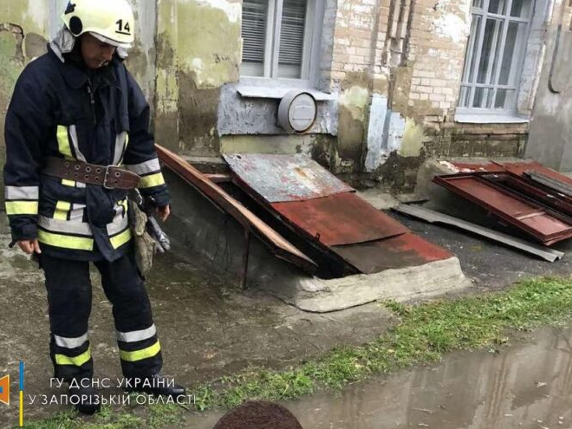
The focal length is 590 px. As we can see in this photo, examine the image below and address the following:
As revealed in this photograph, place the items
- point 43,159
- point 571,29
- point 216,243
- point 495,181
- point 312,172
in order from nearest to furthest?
point 43,159
point 216,243
point 312,172
point 495,181
point 571,29

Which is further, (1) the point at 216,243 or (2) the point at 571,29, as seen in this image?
(2) the point at 571,29

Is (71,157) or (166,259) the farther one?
(166,259)

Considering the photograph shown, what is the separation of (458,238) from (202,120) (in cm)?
302

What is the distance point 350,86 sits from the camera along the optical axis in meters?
6.67

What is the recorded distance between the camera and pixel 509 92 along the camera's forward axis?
8.76m

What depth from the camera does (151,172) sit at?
293 cm

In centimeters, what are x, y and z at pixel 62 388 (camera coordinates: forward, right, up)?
(292, -112, -88)

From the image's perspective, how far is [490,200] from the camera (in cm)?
643

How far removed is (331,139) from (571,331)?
330cm

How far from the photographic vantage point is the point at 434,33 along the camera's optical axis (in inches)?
282

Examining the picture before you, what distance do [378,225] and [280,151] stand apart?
1.68 meters

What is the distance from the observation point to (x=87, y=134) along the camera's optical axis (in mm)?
2578

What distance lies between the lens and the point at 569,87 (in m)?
8.92

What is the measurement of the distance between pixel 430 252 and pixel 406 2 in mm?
3286

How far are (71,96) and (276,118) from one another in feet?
12.3

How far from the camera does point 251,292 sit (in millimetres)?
4425

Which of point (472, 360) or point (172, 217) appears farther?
point (172, 217)

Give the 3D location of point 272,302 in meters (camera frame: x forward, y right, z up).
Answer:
(4.25, -0.10, -0.64)

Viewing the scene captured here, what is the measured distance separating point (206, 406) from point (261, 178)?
8.70ft

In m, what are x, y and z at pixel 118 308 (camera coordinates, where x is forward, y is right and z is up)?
(2.81, -0.81, -0.45)

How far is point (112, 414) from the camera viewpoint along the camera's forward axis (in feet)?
9.09

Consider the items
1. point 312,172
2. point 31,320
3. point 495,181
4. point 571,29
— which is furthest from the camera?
point 571,29
